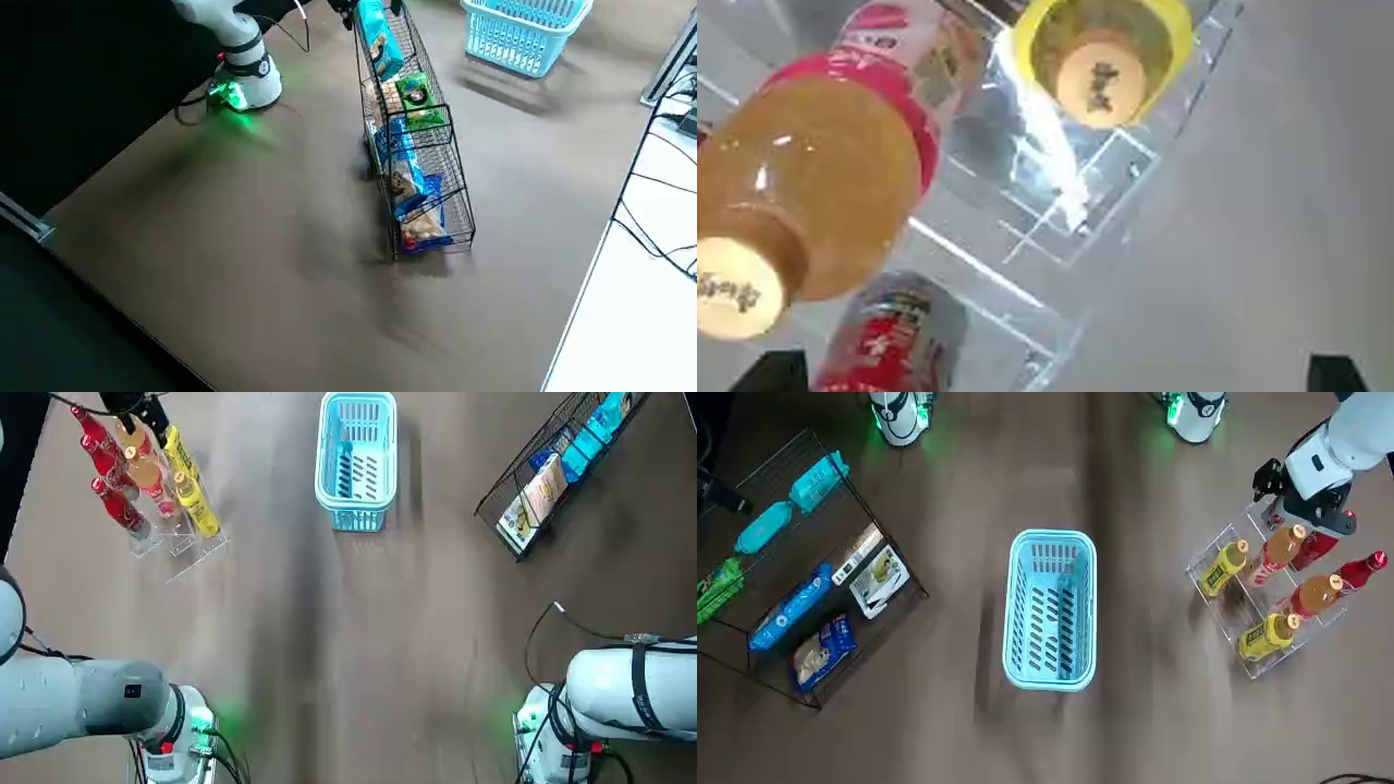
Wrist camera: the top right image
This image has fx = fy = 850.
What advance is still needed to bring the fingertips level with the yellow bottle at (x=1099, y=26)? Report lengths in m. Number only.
0.129
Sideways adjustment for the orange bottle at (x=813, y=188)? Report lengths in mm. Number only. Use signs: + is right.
-75
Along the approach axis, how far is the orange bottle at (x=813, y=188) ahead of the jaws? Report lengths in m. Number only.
0.080
